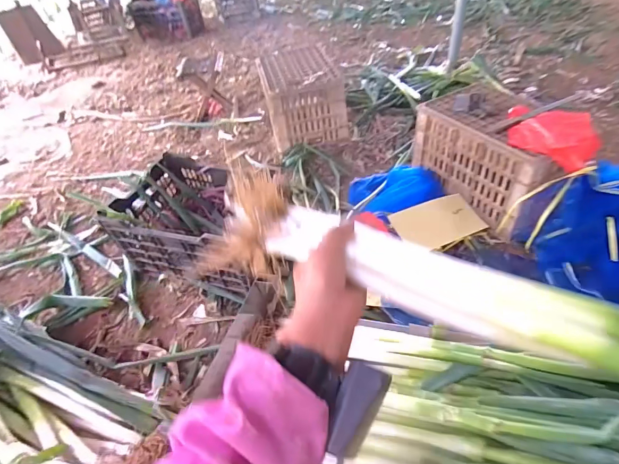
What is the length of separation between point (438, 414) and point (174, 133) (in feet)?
5.859

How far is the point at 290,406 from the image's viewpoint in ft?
0.864

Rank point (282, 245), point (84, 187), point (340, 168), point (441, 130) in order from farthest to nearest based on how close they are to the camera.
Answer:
point (84, 187)
point (340, 168)
point (441, 130)
point (282, 245)

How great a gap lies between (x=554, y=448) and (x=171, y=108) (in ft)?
7.365

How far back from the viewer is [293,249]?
39.2 cm

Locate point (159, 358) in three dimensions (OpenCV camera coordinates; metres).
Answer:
(-0.389, 0.335, 0.998)

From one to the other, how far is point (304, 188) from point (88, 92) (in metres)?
1.786

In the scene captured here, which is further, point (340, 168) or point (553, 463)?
point (340, 168)

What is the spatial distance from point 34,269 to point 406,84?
179.9 cm

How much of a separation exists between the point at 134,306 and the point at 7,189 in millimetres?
1036

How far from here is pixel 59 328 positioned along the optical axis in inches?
43.67

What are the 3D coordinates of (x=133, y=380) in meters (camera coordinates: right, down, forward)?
(-0.444, 0.381, 0.972)

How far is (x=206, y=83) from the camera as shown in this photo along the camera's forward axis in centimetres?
197.1

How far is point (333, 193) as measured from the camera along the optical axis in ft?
4.644

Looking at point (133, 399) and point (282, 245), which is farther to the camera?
point (133, 399)

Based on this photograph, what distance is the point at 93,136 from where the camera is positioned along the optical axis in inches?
79.35

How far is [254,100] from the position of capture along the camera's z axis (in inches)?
82.33

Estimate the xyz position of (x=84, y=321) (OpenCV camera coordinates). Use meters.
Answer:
(-0.651, 0.263, 1.129)

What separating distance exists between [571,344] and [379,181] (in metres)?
1.169

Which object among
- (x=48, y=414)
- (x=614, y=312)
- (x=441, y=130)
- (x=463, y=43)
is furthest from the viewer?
(x=463, y=43)

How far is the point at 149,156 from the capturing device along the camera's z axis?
1800 mm

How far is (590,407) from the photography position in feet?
1.638

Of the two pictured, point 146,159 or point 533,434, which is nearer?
point 533,434
